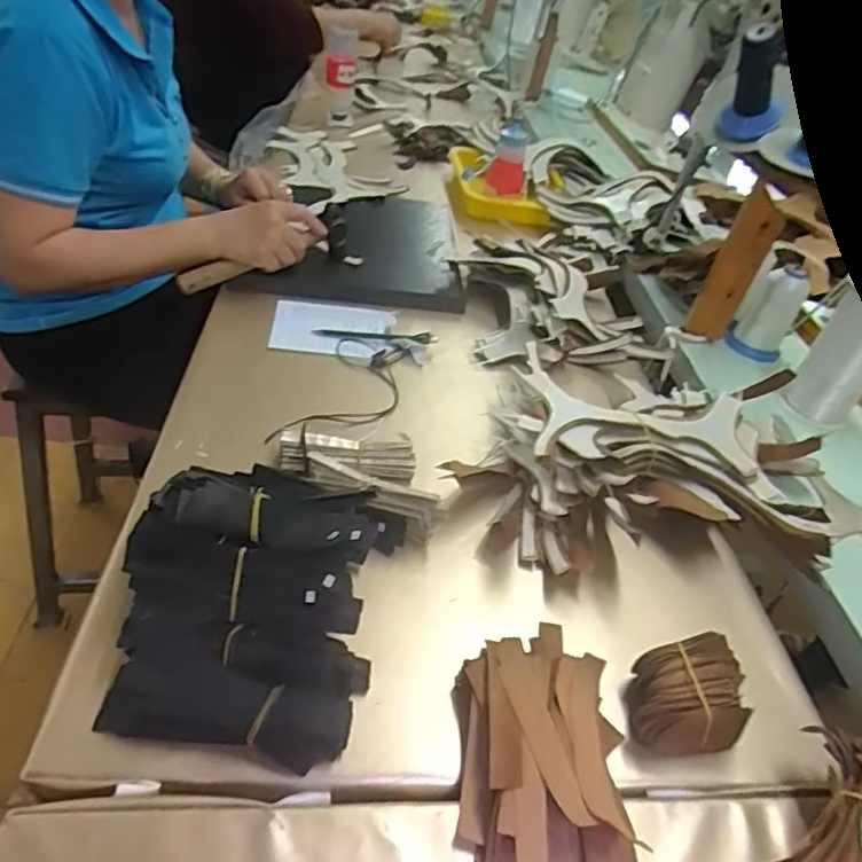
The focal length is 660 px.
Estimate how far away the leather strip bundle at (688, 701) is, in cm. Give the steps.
Edges: (626, 709), (751, 709)
Real size ≈ 8.5 cm
Apparent size = 751 - 626 = 125 px
Distance = focal length · real size / apparent size = 660 · 8.5 / 125 = 44.9 cm
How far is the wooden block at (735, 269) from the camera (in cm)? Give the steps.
Edges: (770, 194), (691, 334)
Real size ≈ 18.8 cm
Apparent size = √((770 - 691)² + (334 - 194)²) = 161 px
Distance = focal length · real size / apparent size = 660 · 18.8 / 161 = 77.1 cm
